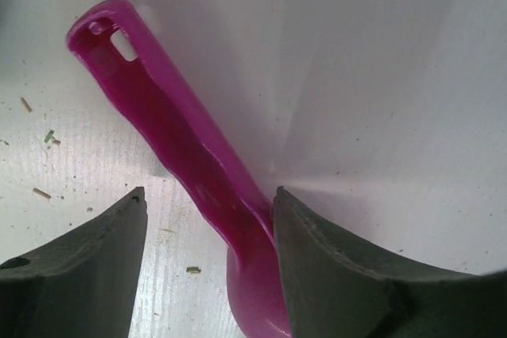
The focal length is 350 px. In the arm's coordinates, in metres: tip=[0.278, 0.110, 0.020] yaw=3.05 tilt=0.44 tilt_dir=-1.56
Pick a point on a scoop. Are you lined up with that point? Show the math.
Scoop: pixel (191, 146)
Going straight down, the gripper lands at: (209, 194)
Offset right in the image: about -0.007 m
Offset up in the image: about 0.023 m
Image right, in the arm's axes = (cos(yaw), sin(yaw)) = (cos(3.05), sin(3.05)) = (-0.996, 0.091)
Image up, in the arm's axes = (-sin(yaw), cos(yaw)) = (-0.091, -0.996)
Move = offset right * image right + offset up * image up = -0.007 * (-0.996, 0.091) + 0.023 * (-0.091, -0.996) = (0.005, -0.024) m
Goal = tip + move = (0.278, 0.110) + (0.005, -0.024) = (0.283, 0.086) m
Distance to move = sqrt(0.005^2 + (-0.024)^2) = 0.025 m
Lined up (within 0.02 m)? 0.025 >= 0.02, so no
